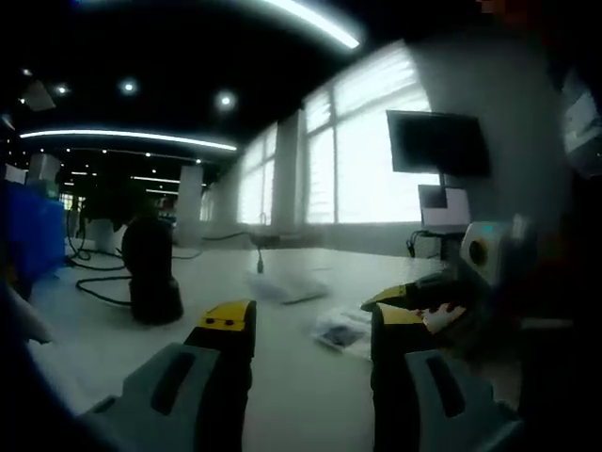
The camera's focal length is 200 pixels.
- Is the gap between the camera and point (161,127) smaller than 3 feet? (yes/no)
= No
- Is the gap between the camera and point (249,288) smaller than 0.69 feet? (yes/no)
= No
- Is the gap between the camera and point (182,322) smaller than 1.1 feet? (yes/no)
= Yes
